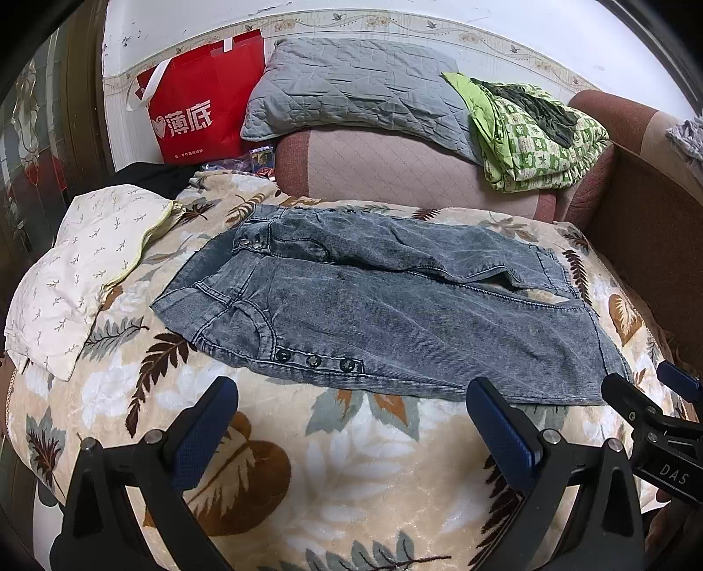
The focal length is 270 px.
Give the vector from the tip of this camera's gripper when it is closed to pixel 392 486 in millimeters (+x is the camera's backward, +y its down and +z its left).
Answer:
(-49, 114, -34)

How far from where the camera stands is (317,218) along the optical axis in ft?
1.517

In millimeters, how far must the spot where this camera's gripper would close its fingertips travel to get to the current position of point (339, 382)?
122

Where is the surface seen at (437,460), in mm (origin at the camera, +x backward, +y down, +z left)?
(-195, 138, -75)

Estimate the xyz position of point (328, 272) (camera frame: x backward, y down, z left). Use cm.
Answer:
(-35.4, -3.9, 2.9)

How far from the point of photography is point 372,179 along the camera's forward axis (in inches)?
23.52

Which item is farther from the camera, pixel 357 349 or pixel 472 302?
pixel 472 302

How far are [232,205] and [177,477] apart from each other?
0.581 m

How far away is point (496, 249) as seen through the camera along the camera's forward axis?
395 millimetres

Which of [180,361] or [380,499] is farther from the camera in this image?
[180,361]

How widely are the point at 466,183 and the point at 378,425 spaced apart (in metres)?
0.599

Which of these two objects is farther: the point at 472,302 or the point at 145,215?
the point at 145,215

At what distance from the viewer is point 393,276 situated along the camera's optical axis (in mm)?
378

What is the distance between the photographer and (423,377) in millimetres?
244

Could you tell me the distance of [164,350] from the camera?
0.792ft

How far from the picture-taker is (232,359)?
0.252m

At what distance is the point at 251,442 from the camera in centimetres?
19.8

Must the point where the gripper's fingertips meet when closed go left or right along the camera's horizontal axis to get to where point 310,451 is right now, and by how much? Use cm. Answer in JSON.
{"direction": "left", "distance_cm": 3.3}

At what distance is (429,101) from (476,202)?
0.280 m

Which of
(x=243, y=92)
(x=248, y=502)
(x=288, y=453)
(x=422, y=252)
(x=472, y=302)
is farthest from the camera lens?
(x=243, y=92)

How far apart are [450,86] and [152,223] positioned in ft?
2.415

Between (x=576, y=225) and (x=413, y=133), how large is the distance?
1.904ft

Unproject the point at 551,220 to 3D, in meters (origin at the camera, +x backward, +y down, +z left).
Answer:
(-0.615, -0.242, -0.600)

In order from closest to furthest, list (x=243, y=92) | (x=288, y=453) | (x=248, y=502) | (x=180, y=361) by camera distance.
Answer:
1. (x=248, y=502)
2. (x=288, y=453)
3. (x=180, y=361)
4. (x=243, y=92)

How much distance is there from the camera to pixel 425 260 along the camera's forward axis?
1.207 feet

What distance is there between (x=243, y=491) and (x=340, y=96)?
691 millimetres

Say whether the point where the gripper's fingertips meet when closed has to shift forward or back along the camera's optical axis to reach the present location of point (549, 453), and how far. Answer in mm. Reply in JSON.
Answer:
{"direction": "back", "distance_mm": 77}
